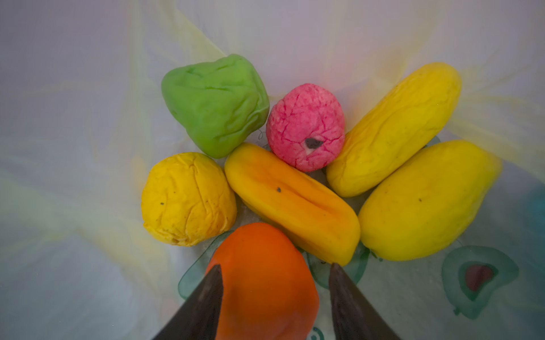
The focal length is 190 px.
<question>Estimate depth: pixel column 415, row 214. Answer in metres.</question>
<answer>0.128</answer>
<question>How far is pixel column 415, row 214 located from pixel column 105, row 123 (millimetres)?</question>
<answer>334</answer>
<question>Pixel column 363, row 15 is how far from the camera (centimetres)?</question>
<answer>27.3</answer>
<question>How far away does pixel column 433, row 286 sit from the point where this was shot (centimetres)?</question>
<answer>14.9</answer>
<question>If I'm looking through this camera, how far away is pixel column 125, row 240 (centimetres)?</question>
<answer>18.2</answer>
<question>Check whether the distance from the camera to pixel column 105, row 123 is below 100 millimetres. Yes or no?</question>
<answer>no</answer>
